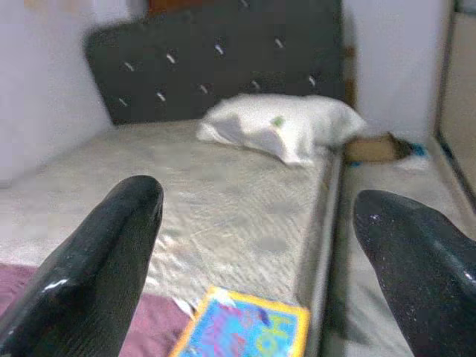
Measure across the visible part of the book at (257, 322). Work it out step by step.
True span ~ 19.2 cm
Endpoints: (190, 322), (308, 322)
Span in the image = 308 - 190 = 118 px
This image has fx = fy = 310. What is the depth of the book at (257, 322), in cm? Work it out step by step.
Distance from the camera = focal length * true span / span in the image = 310 * 19.2 / 118 = 50.4 cm
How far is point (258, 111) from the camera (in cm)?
108.9
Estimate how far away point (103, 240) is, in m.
0.065
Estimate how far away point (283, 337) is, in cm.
46.9
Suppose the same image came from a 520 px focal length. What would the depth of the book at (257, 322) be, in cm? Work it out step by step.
Distance from the camera = focal length * true span / span in the image = 520 * 19.2 / 118 = 84.6 cm
